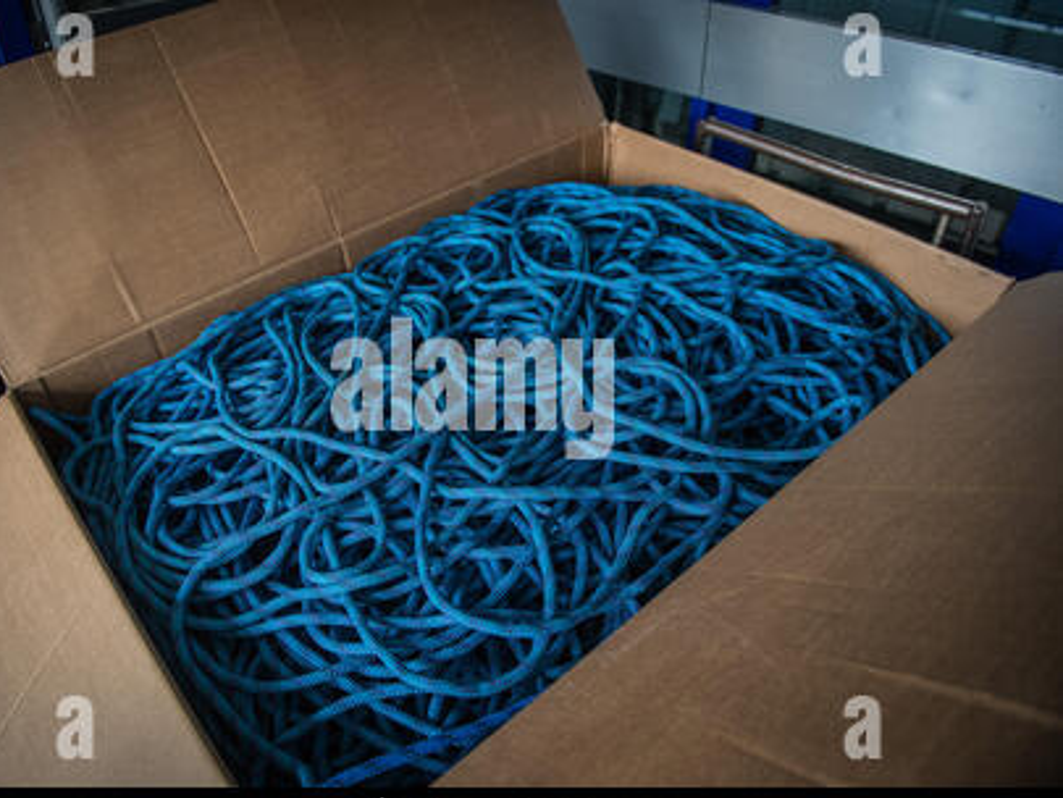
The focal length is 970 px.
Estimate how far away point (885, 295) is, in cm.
124.5
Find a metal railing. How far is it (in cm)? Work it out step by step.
Location: (856, 179)
Edge pixels: (699, 124), (980, 224)
Apparent span = sqrt((980 - 699)^2 + (224 - 124)^2) = 298 px
True span: about 38.0 cm
Depth = focal length * true span / apparent span = 970 * 38.0 / 298 = 123.7 cm
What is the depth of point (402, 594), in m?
1.013
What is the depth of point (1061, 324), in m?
0.970
